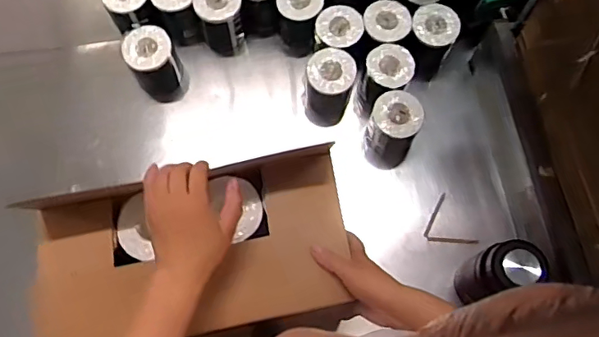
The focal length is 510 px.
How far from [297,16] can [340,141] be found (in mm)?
295

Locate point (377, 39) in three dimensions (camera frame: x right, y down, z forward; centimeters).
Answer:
(15.4, -25.7, 102.1)

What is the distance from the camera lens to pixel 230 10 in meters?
1.02

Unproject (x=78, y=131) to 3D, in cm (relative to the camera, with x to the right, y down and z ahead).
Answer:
(-46.4, -7.8, 108.0)

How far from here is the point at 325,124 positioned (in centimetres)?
112.2

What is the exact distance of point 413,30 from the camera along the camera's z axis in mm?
1027

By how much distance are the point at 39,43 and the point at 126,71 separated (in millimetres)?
190

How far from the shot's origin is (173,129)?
1.08 meters

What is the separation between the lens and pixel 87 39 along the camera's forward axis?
1.20m

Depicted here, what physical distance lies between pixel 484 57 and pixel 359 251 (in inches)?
23.03

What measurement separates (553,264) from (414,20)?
0.52 m

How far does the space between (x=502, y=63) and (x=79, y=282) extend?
82.5cm

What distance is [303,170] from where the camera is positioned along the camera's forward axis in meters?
0.69

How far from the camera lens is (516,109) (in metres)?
0.95

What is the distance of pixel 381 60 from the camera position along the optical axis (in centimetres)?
100.3

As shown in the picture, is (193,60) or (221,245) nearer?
(221,245)

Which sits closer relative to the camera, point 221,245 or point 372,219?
point 221,245

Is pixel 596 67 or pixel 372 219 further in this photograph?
pixel 372 219

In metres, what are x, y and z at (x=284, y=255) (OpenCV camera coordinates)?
(-0.020, 0.111, 0.661)

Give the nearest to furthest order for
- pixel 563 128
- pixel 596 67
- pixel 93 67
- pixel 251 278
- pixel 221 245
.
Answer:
pixel 221 245
pixel 251 278
pixel 596 67
pixel 563 128
pixel 93 67

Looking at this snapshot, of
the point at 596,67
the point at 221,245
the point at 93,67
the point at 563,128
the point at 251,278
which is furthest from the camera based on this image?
the point at 93,67

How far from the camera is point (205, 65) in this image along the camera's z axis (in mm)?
1133

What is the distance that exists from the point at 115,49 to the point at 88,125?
168 mm
